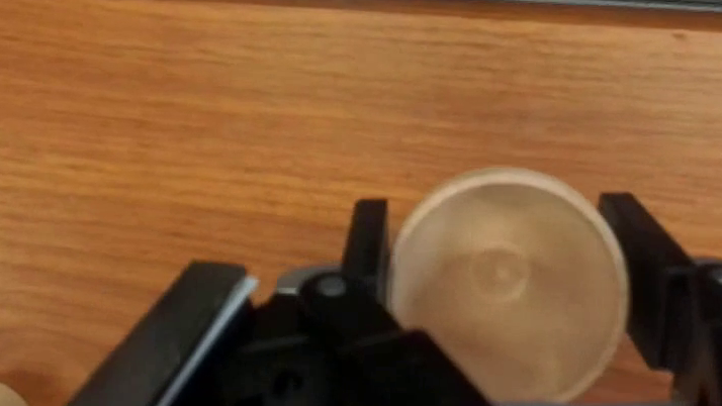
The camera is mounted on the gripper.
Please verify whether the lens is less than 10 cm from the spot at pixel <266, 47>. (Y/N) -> N
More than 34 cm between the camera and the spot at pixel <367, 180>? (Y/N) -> N
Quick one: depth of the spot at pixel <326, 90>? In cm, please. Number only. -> 20.2
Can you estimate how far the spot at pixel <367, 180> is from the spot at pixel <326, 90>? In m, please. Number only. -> 0.027
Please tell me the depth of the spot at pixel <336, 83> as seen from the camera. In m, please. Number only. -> 0.202
